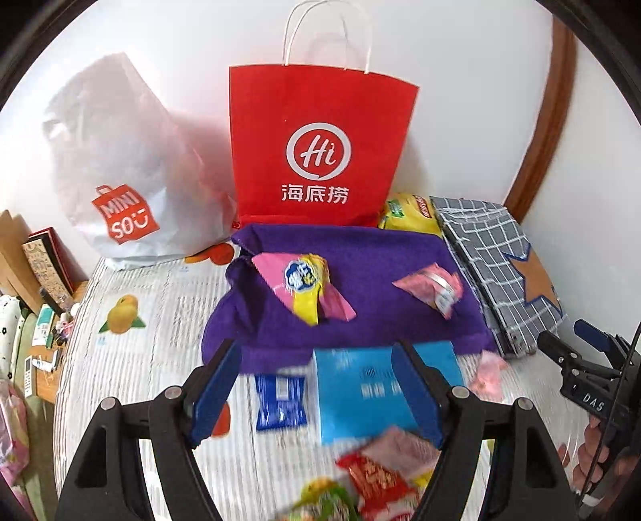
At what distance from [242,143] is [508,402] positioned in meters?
0.50

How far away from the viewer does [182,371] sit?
237mm

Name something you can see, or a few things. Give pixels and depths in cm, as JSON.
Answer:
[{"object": "crumpled pink packet", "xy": [434, 287], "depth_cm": 30.6}, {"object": "light blue box", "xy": [360, 393], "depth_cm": 19.2}, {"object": "dark blue packet", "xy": [280, 400], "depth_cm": 22.0}, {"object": "white shopping bag", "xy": [119, 180], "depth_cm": 20.4}, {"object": "purple felt bin", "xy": [360, 249], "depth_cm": 39.0}, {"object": "pink-and-yellow snack packet", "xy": [304, 289], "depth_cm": 26.6}]

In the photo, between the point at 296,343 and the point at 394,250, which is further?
the point at 394,250

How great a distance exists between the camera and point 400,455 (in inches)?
6.52

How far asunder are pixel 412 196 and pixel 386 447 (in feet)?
1.42

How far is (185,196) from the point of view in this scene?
27.5cm

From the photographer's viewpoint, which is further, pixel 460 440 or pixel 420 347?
pixel 420 347

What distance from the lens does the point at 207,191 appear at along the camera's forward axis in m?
0.31

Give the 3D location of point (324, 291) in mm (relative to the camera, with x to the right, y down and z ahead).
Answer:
(9, 14, 273)

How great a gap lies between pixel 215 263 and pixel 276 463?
11.11 inches

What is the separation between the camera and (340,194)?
1.113 ft

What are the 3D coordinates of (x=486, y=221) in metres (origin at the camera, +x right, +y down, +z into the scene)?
(0.365, -0.123, 0.428)

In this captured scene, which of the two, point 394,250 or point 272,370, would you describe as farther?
point 394,250

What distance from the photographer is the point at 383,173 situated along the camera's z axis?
315mm

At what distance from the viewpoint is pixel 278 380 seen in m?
0.24

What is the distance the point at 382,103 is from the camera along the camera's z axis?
9.26 inches

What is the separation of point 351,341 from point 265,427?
0.460ft
